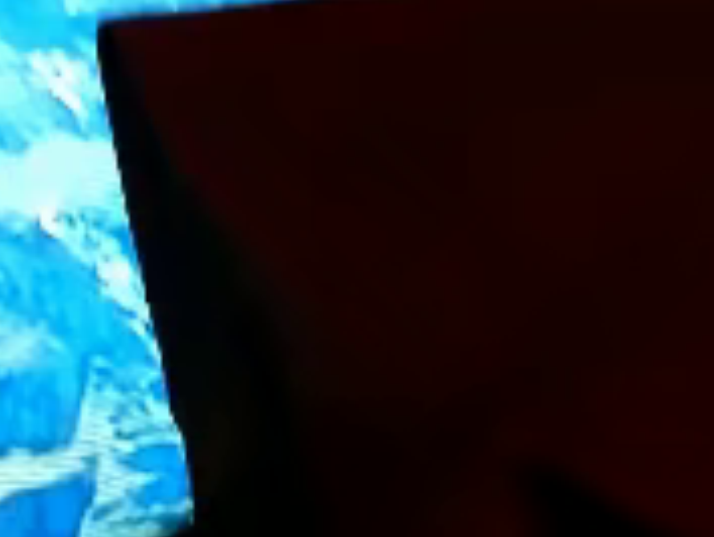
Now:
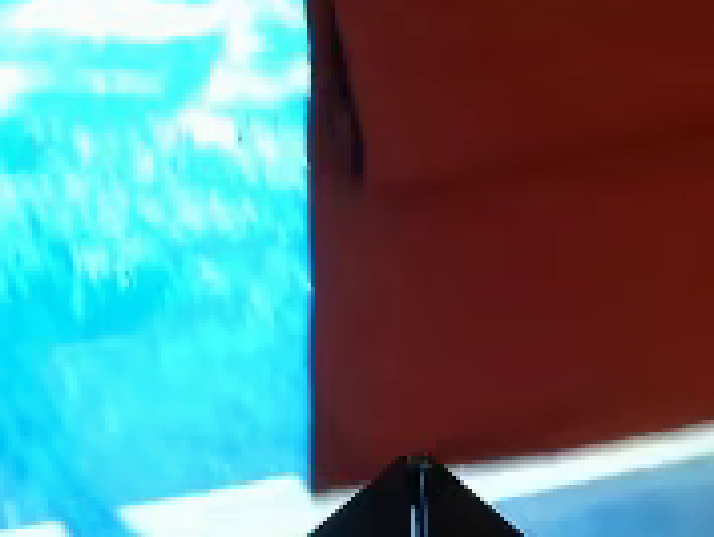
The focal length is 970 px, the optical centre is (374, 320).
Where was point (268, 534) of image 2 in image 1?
out of view
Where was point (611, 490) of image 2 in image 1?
out of view
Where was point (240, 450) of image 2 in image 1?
out of view
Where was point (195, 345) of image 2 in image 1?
out of view
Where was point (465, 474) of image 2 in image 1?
out of view
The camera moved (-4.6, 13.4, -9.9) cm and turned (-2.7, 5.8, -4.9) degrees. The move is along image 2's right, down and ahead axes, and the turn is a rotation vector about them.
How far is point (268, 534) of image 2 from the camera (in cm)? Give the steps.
In image 1: out of view, so can't triangulate
Depth ≈ 35.6 cm
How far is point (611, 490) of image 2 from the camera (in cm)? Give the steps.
In image 1: out of view, so can't triangulate
Depth ≈ 40.2 cm
